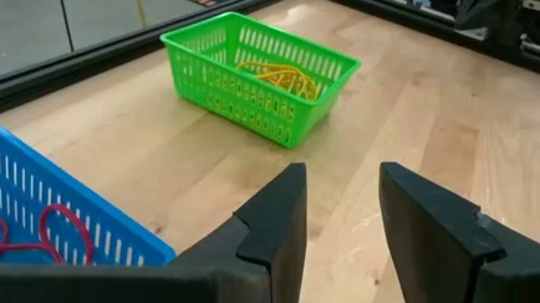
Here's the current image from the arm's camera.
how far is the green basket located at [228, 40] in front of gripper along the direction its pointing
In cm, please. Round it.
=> Roughly 33 centimeters.
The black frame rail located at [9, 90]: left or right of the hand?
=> left
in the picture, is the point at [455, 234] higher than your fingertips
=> No.
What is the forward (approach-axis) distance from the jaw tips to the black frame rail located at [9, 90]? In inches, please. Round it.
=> 8 inches more.
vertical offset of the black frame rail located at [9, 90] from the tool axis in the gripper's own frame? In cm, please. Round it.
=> Move 3 centimeters down.
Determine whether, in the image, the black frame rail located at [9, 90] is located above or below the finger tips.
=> In the image, the black frame rail located at [9, 90] is above the finger tips.
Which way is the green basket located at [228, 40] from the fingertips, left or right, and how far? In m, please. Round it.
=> That's 0.09 meters left.
